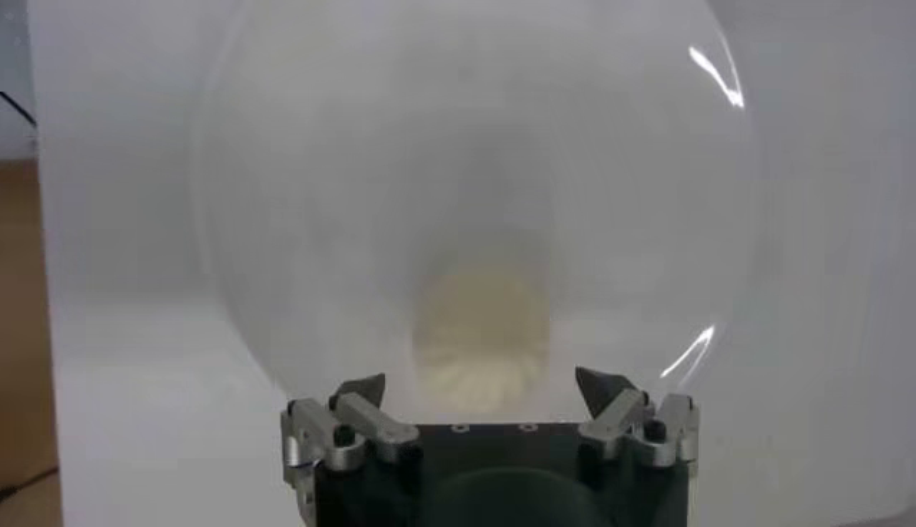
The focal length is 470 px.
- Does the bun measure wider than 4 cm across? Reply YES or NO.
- YES.
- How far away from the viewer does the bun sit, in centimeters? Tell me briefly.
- From the viewpoint of this photo, the bun is 27.9 cm away.
